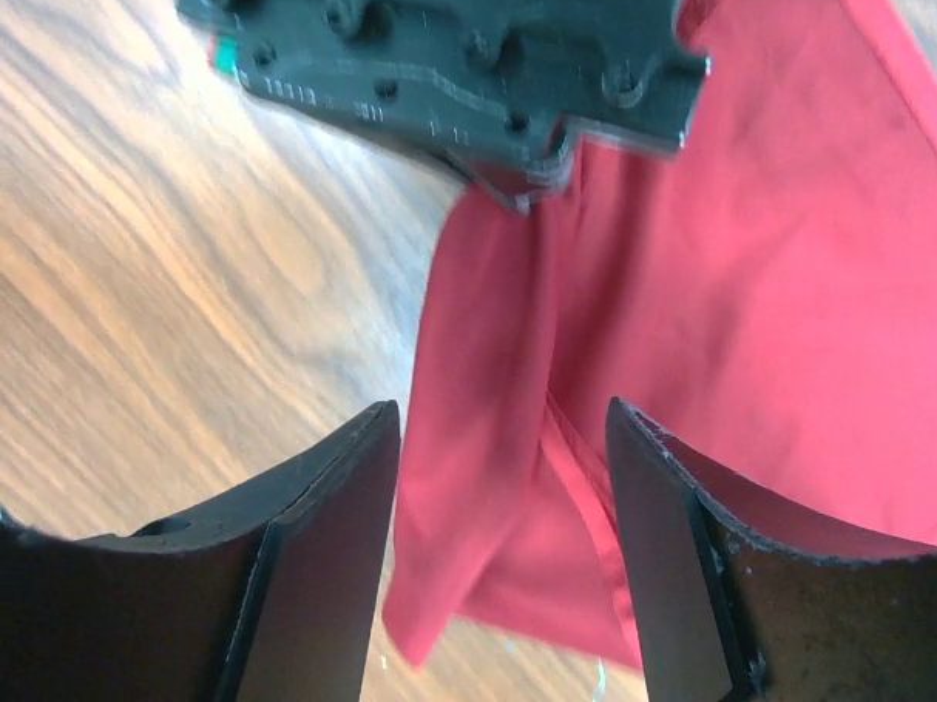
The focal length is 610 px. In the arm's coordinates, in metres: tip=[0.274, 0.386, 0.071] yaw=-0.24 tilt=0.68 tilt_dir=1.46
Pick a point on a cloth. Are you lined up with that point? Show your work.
Cloth: at (774, 286)
Going straight down, the gripper lands at: (521, 359)
Error right in the picture: about 0.079 m
Error up in the picture: about 0.027 m
Picture right, in the arm's axes = (cos(yaw), sin(yaw)) = (cos(-0.24), sin(-0.24)) = (0.971, -0.238)
Picture up, in the arm's axes = (-sin(yaw), cos(yaw)) = (0.238, 0.971)
Move = error right * picture right + error up * picture up = 0.079 * (0.971, -0.238) + 0.027 * (0.238, 0.971) = (0.083, 0.007) m
Target = tip + move = (0.274, 0.386) + (0.083, 0.007) = (0.357, 0.393) m
Distance to move = sqrt(0.083^2 + 0.007^2) = 0.083 m
Lined up (within 0.02 m)? 0.083 >= 0.02, so no
